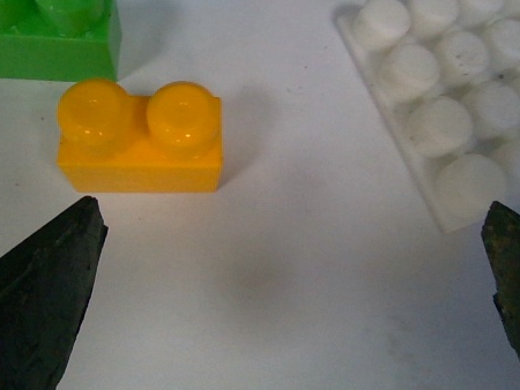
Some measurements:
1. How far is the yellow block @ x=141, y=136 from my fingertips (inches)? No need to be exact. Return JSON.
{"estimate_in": 4}
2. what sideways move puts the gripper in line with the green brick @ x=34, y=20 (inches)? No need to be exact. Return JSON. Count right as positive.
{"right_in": -4}
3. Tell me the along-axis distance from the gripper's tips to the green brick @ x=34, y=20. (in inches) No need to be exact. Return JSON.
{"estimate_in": 4}
